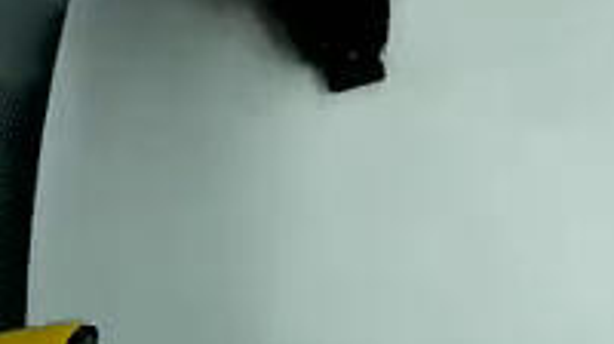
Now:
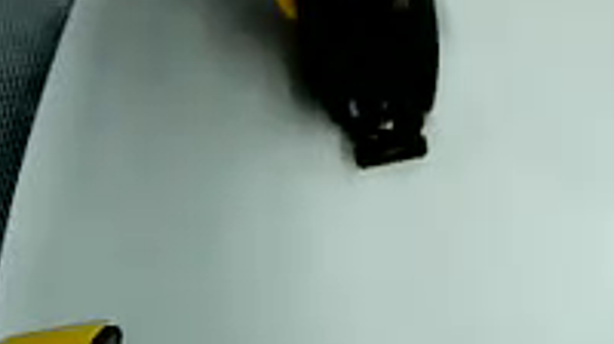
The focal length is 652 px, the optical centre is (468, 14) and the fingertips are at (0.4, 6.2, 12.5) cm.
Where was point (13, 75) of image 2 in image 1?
[15, 68]
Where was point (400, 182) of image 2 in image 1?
[365, 106]
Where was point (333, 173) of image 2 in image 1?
[308, 104]
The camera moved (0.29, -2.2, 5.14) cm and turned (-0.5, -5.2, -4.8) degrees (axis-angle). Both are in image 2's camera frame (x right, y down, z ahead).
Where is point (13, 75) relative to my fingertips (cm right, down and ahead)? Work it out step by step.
Match in image 1: (15, 68)
Lens distortion: large, but it mostly cancels out here
With the camera's turn undone = (15, 68) rotated by (0.5, 5.2, 4.8) degrees = (95, 26)
Parallax in x = 95 - 13 = 82 px
Pixels from centre = 95 - 468 = -373 px
Depth = (focal length × move right - pixels from centre × move ahead) / parallax = (652 × 0.29 - (-373) × 5.14) / 82 = (189.08 - (-1917.22)) / 82 = 2106.3 / 82 = 25.7 cm
Right of the camera ≈ -21.8 cm
Down from the camera ≈ 2.9 cm
Offset = (right, down, depth) - fingertips = (-21.8, 2.9, 25.7) - (0.4, 6.2, 12.5) = (-22.2, -3.3, 13.2) cm
Between the fingers? no
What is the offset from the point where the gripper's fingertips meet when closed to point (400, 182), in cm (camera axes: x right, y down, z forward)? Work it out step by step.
Match in image 1: (365, 106)
Lens distortion: small
With the camera's turn undone = (365, 106) rotated by (0.5, 5.2, 4.8) degrees = (418, 93)
Parallax in y = 93 - 182 = -89 px
Pixels from centre = 93 - 14 = 79 px
Depth = (focal length × move down - pixels from centre × move ahead) / parallax = (652 × (-2.2) - 79 × 5.14) / (-89) = (-1434.4 - 406.06) / (-89) = -1840.46 / (-89) = 20.7 cm
Right of the camera ≈ -2.2 cm
Down from the camera ≈ 5.5 cm
Offset = (right, down, depth) - fingertips = (-2.2, 5.5, 20.7) - (0.4, 6.2, 12.5) = (-2.6, -0.7, 8.2) cm
Between the fingers? no
